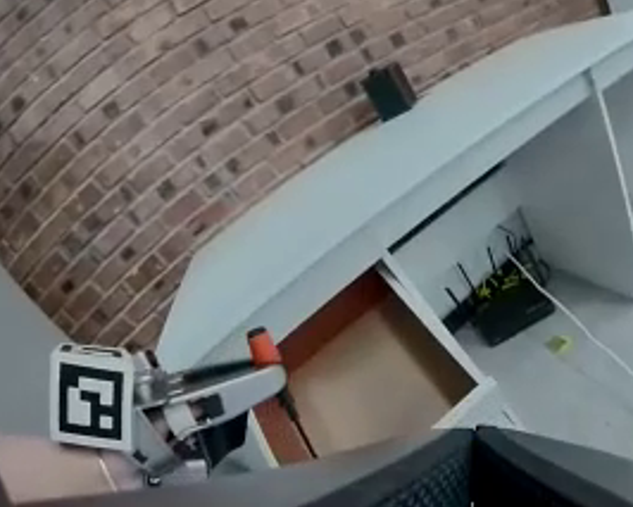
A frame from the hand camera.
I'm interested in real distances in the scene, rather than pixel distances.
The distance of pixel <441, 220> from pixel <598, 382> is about 62.0 centimetres.
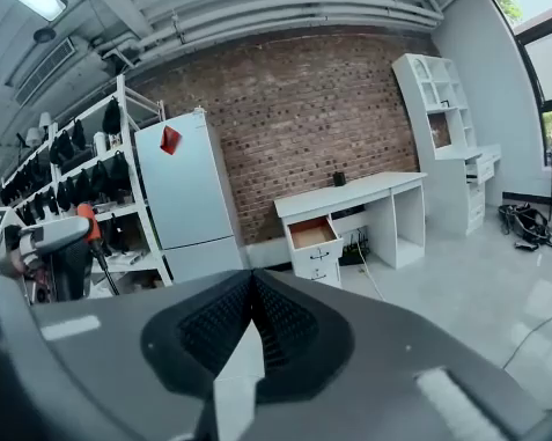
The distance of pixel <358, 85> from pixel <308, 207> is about 151.9 centimetres.
